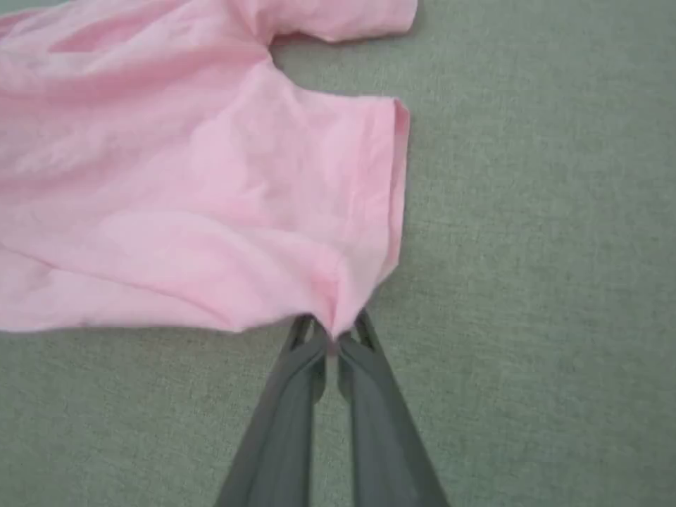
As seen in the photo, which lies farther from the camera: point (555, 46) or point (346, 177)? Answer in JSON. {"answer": "point (555, 46)"}
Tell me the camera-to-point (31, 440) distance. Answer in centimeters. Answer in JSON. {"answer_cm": 16.3}
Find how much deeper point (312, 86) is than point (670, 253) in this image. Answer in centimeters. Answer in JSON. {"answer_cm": 5.2}
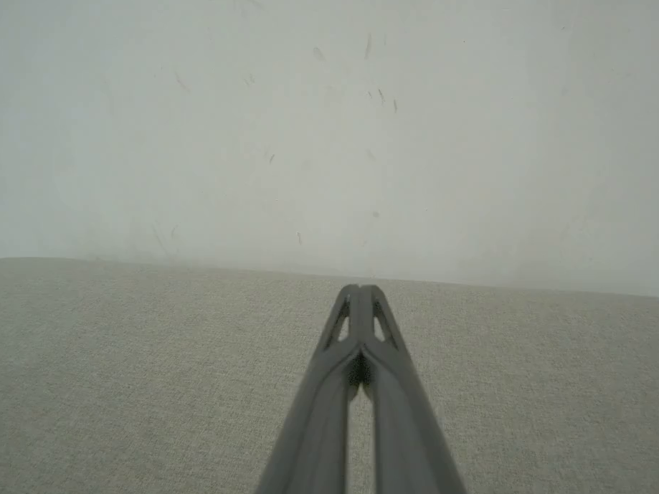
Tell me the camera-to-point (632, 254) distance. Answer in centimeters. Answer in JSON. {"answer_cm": 49.0}
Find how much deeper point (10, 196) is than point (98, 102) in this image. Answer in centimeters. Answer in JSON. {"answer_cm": 14.5}
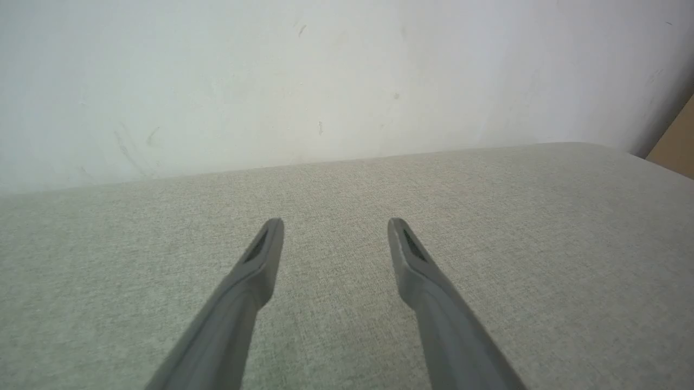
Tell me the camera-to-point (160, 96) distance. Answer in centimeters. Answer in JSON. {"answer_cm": 33.3}
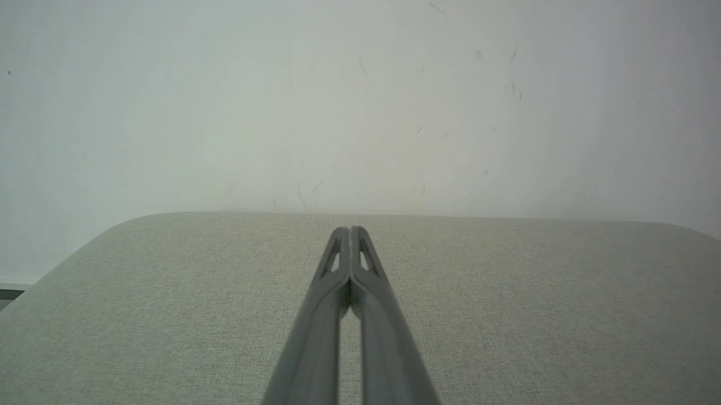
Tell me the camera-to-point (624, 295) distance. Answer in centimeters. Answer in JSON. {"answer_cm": 28.1}
